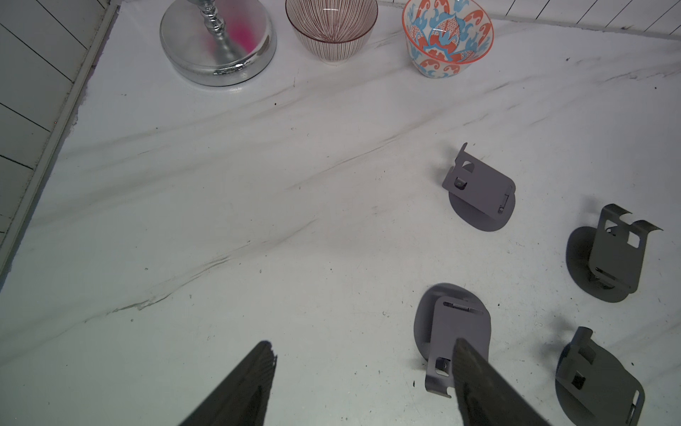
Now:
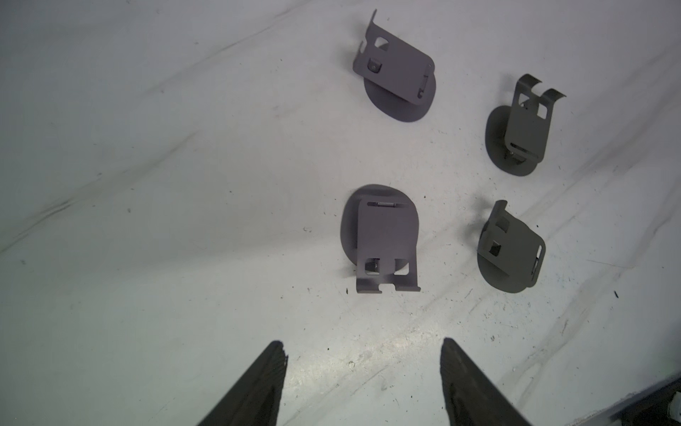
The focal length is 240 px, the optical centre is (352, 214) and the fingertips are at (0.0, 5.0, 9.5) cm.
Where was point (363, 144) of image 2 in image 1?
[443, 246]
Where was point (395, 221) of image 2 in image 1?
[468, 325]
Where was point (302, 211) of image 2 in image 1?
[383, 296]
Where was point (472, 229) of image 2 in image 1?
[550, 350]
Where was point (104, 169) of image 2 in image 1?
[252, 238]
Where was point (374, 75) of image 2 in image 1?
[459, 191]
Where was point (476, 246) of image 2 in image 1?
[554, 370]
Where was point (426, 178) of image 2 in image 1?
[501, 286]
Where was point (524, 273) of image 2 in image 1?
[615, 419]
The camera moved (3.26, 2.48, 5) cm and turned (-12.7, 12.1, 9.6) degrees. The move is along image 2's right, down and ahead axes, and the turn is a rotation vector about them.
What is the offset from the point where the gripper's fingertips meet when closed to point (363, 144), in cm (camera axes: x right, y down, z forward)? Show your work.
Match in image 1: (443, 246)
Lens distortion: small, but non-square pixels can throw off triangulation
Depth by eye: about 24.7 cm
Right of the camera: about 1.2 cm
Down from the camera: about -6.7 cm
Offset = (right, down, depth) - fingertips = (1.2, -6.7, 24.7) - (0.0, 5.0, 9.5) = (1.2, -11.7, 15.2) cm
Would the fingertips close on that exact spot? no
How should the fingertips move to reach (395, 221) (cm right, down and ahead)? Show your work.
Match in image 1: (468, 325)
Lens distortion: small, but non-square pixels can throw off triangulation
Depth by eye: about 22.7 cm
Right of the camera = (x - centre x) * depth / focal length = (395 - 352) * 22.7 / 240 = 4.1 cm
Down from the camera = (y - centre y) * depth / focal length = (221 - 214) * 22.7 / 240 = 0.7 cm
Offset = (right, down, depth) - fingertips = (4.1, 0.7, 22.7) - (0.0, 5.0, 9.5) = (4.1, -4.3, 13.2) cm
Would the fingertips close on that exact spot? no
